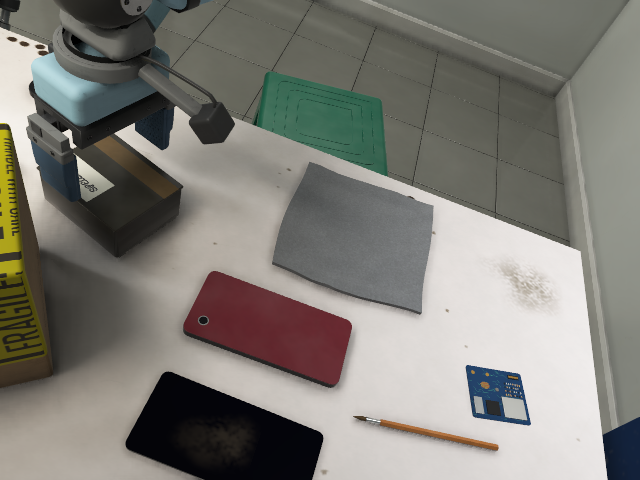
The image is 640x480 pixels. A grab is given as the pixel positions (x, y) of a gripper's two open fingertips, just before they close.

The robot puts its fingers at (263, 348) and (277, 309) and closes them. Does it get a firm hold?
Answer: No

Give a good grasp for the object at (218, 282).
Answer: [[255, 369], [284, 291]]

